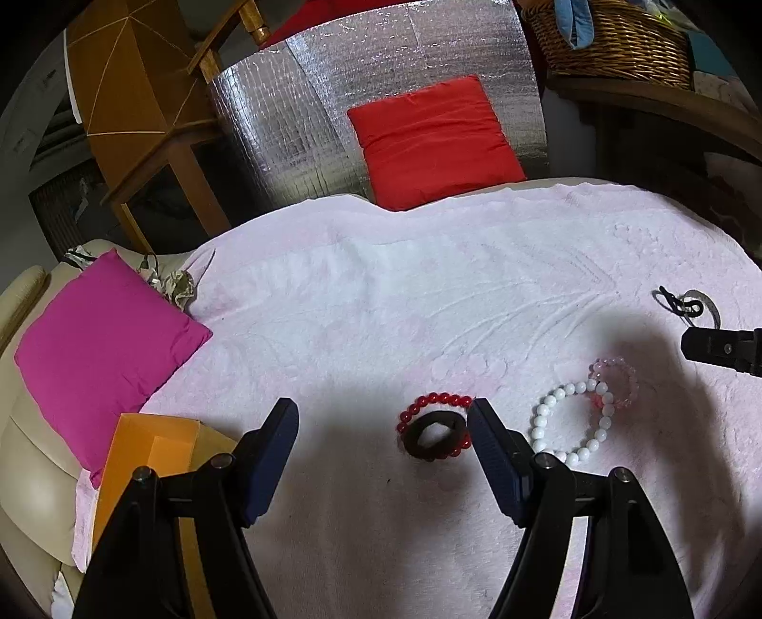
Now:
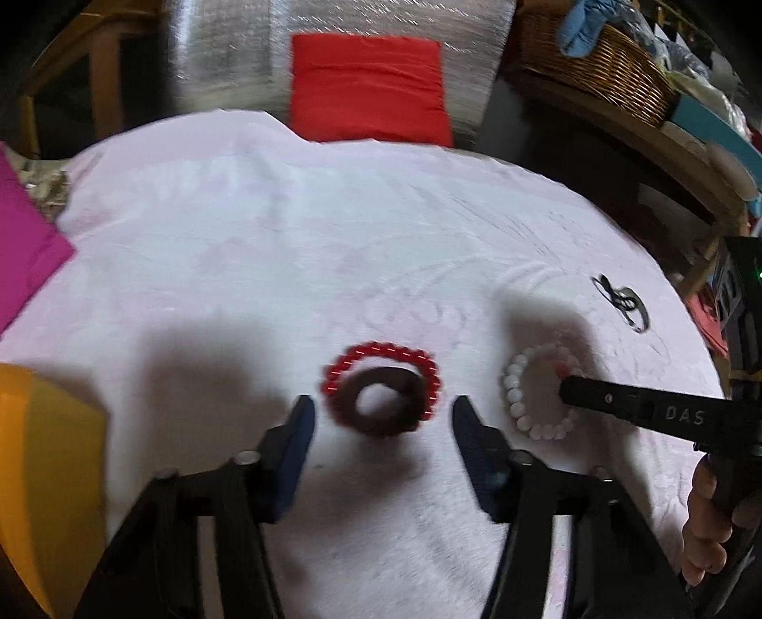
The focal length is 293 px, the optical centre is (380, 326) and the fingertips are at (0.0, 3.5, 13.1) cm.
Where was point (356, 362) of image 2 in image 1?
[421, 409]
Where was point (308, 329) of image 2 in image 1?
[389, 389]
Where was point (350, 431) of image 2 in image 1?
[412, 458]
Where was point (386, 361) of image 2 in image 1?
[442, 406]
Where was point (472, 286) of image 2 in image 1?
[518, 335]
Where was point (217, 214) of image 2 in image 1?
[324, 300]
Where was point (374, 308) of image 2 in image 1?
[437, 367]
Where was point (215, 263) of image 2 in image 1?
[326, 343]
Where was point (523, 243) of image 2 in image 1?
[578, 276]
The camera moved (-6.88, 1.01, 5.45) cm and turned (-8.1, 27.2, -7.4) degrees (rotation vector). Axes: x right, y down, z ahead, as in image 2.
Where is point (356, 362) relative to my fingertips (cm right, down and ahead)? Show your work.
Match in image 1: (421, 409)
Lens distortion: small
Without the rotation = (421, 409) rotated by (8.1, -27.2, 7.4) degrees = (270, 364)
Disparity in x = 270 - 356 = -86 px
Pixels from centre = 270 - 380 = -110 px
Depth = (focal length · move right - pixels from centre · move ahead) / disparity = (293 · (-6.88) - (-110) · 5.45) / (-86) = (-2015.84 - (-599.5)) / (-86) = -1416.34 / (-86) = 16.5 cm
Right of the camera = (x - centre x) · depth / focal length = (356 - 380) · 16.5 / 293 = -1.4 cm
Down from the camera = (y - centre y) · depth / focal length = (362 - 326) · 16.5 / 293 = 2.0 cm
Offset = (right, down, depth) - fingertips = (-1.4, 2.0, 16.5) - (0.0, 3.5, 13.1) = (-1.4, -1.5, 3.4) cm
Is that point where the fingertips would close? no
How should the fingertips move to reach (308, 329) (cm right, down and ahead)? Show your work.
Match in image 1: (389, 389)
Lens distortion: small
Without the rotation = (389, 389) rotated by (8.1, -27.2, 7.4) degrees = (236, 342)
Disparity in x = 236 - 308 = -72 px
Pixels from centre = 236 - 380 = -144 px
Depth = (focal length · move right - pixels from centre · move ahead) / disparity = (293 · (-6.88) - (-144) · 5.45) / (-72) = (-2015.84 - (-784.8)) / (-72) = -1231.04 / (-72) = 17.1 cm
Right of the camera = (x - centre x) · depth / focal length = (308 - 380) · 17.1 / 293 = -4.2 cm
Down from the camera = (y - centre y) · depth / focal length = (329 - 326) · 17.1 / 293 = 0.2 cm
Offset = (right, down, depth) - fingertips = (-4.2, 0.2, 17.1) - (0.0, 3.5, 13.1) = (-4.2, -3.3, 4.0) cm
Is that point where the fingertips would close? no
